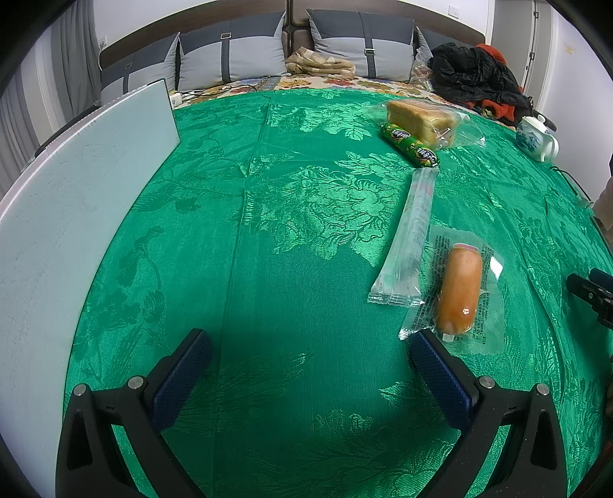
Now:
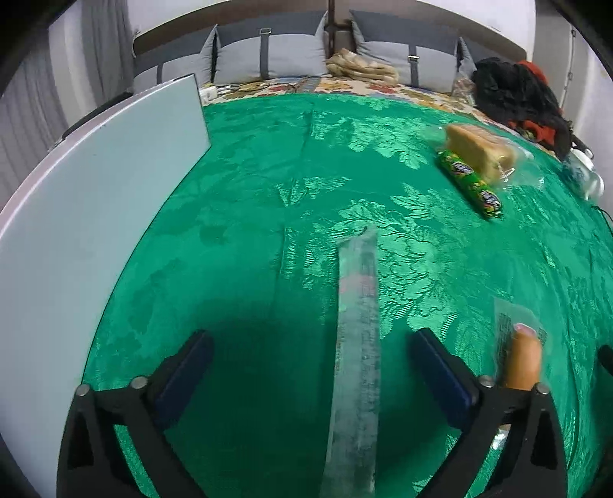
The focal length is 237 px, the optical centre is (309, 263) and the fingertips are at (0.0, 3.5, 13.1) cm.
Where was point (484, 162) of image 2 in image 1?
[422, 128]
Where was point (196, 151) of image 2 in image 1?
[168, 146]
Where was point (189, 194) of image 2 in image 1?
[164, 179]
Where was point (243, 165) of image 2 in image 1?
[209, 152]
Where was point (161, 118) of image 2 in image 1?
[138, 117]
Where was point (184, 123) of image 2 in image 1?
[157, 121]
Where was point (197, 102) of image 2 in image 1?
[168, 103]
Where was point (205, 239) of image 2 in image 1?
[179, 208]
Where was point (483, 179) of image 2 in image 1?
[422, 141]
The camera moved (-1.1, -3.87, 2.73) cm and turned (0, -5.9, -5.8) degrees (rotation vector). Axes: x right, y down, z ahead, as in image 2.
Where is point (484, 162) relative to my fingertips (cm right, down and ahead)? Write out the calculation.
Match in image 1: (422, 128)
Lens distortion: too large to triangulate
Depth ≈ 17.1 cm
Right of the camera ≈ 17.4 cm
Down from the camera ≈ -10.0 cm
From the fingertips = (right, down, depth) − fingertips = (17.4, -10.0, 17.1) − (0.0, 3.5, 13.1) = (17.4, -13.5, 4.0) cm
Is that point where the fingertips would close? no
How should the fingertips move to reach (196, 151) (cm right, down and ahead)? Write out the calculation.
Match in image 1: (168, 146)
Lens distortion: too large to triangulate
Depth ≈ 22.2 cm
Right of the camera ≈ -12.6 cm
Down from the camera ≈ -12.5 cm
From the fingertips = (right, down, depth) − fingertips = (-12.6, -12.5, 22.2) − (0.0, 3.5, 13.1) = (-12.6, -16.0, 9.1) cm
Is that point where the fingertips would close? no
